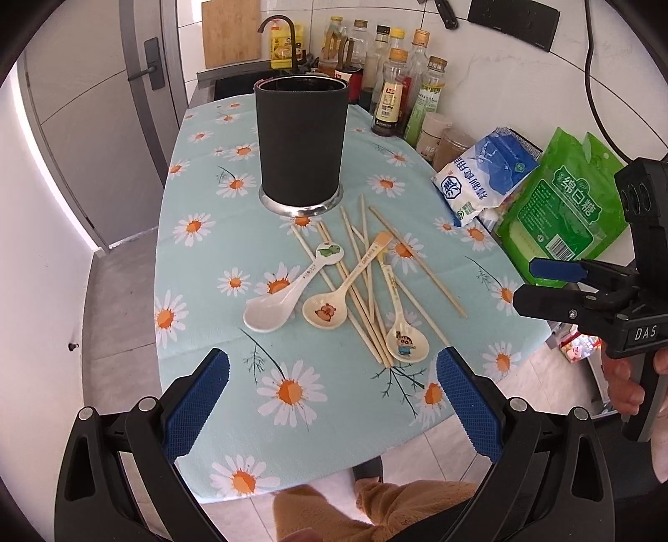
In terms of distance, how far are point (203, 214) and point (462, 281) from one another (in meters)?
0.36

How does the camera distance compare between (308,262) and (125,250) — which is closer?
(308,262)

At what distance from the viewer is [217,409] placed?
0.20m

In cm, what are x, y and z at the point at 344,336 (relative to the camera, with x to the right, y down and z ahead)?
(0.8, 5.6, 24.9)

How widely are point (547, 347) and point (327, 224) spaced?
1663 mm

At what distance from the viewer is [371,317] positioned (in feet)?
0.83

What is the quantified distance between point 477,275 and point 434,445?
1.02 m

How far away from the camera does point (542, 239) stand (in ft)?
0.89

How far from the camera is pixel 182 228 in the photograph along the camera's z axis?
30.5cm

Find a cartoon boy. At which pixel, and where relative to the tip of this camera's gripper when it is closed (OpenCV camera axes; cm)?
[405,345], offset (7.0, 3.1, 11.5)

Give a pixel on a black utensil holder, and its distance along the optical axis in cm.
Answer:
(301, 141), 24.5 cm

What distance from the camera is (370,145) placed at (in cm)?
45.5

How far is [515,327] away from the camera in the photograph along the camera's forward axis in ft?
0.88

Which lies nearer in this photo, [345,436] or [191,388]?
[191,388]

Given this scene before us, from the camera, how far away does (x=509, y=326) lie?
10.54 inches

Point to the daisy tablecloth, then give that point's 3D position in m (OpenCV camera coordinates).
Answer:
(200, 299), at (-0.147, 0.023, 0.254)

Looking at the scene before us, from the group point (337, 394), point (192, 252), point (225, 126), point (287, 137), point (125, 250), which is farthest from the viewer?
point (125, 250)

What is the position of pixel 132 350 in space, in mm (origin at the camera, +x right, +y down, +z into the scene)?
(-1059, 371, 999)

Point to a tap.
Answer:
(293, 43)

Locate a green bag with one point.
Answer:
[564,209]

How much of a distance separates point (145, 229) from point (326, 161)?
5.477 ft

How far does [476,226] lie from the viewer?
1.177ft
